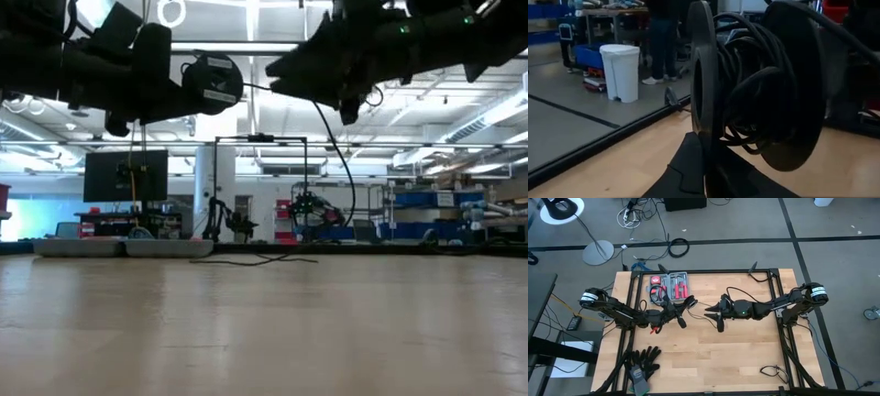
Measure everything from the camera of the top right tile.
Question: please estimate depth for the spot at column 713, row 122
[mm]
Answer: The camera is 88 millimetres from the spot at column 713, row 122.

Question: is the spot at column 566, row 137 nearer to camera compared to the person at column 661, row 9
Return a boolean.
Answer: True

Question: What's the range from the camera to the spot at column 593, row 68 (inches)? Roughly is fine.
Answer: 126 inches from the camera.

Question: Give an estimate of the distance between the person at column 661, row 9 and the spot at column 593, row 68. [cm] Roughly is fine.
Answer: It comes to 116 centimetres.

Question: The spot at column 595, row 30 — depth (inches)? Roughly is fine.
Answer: The camera is 141 inches from the spot at column 595, row 30.

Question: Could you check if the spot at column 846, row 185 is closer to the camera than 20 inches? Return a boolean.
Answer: True

